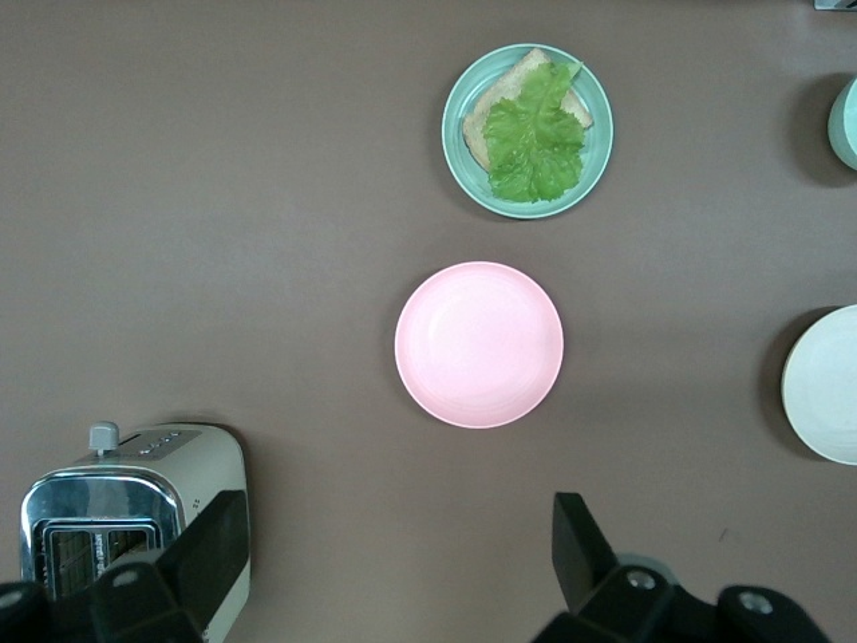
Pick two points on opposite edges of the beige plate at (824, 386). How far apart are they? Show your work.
Real span ≈ 16.4 cm
Edges: (818, 320), (818, 454)
Apparent span = 454 - 320 = 134 px
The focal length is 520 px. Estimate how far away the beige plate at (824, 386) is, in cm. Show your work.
Distance from the camera = focal length · real span / apparent span = 520 · 16.4 / 134 = 63.6 cm
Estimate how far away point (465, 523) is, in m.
0.657
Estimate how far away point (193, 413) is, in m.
0.643
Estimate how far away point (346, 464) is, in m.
0.650
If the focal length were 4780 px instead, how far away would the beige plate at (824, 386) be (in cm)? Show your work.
Distance from the camera = focal length · real span / apparent span = 4780 · 16.4 / 134 = 585.0 cm
